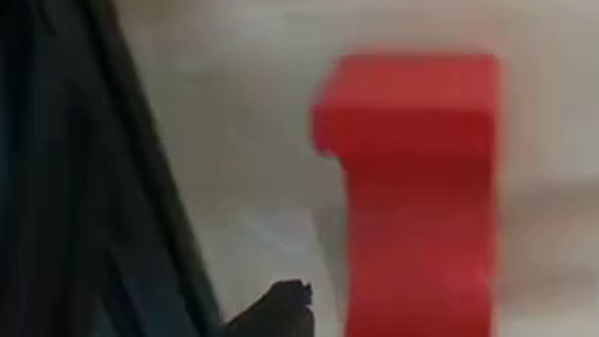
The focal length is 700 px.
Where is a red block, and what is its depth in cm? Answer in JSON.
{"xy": [406, 108], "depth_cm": 10.7}
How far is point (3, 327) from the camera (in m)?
0.099
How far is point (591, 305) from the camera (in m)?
0.155
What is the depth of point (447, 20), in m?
0.130
